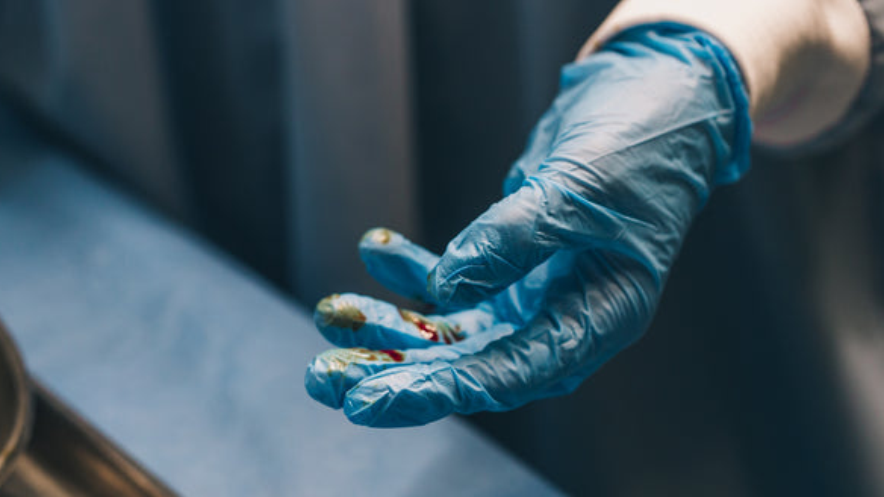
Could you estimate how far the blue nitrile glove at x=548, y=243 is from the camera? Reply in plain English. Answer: The range from the camera to the blue nitrile glove at x=548, y=243 is 54.6 centimeters.
